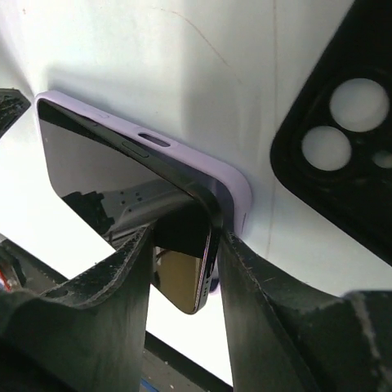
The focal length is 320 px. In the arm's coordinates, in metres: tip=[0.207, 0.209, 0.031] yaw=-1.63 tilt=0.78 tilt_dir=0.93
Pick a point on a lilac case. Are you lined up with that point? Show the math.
Lilac case: at (238, 184)
Going straight down, the gripper lands at: (180, 227)
Gap right in the image ≈ 0.021 m
Gap up in the image ≈ 0.024 m
Image right, in the arm's axes = (cos(yaw), sin(yaw)) = (cos(-1.63), sin(-1.63)) = (-0.059, -0.998)
Image up, in the arm's axes = (-sin(yaw), cos(yaw)) = (0.998, -0.059)
Move = gap right × image right + gap up × image up = 0.021 × (-0.059, -0.998) + 0.024 × (0.998, -0.059) = (0.023, -0.022) m
Target = tip + move = (0.207, 0.209) + (0.023, -0.022) = (0.230, 0.187) m
Distance to move = √(0.023² + (-0.022)²) = 0.032 m
Lined up (within 0.02 m)? 0.032 ≥ 0.02, so no
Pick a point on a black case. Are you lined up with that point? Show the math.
Black case: at (363, 139)
Going straight down, the gripper lands at: (180, 227)
Gap right in the image ≈ 0.063 m
Gap up in the image ≈ 0.053 m
Image right, in the arm's axes = (cos(yaw), sin(yaw)) = (cos(-1.63), sin(-1.63)) = (-0.059, -0.998)
Image up, in the arm's axes = (-sin(yaw), cos(yaw)) = (0.998, -0.059)
Move = gap right × image right + gap up × image up = 0.063 × (-0.059, -0.998) + 0.053 × (0.998, -0.059) = (0.049, -0.066) m
Target = tip + move = (0.207, 0.209) + (0.049, -0.066) = (0.256, 0.143) m
Distance to move = √(0.049² + (-0.066)²) = 0.082 m
Lined up (within 0.02 m)? 0.082 ≥ 0.02, so no
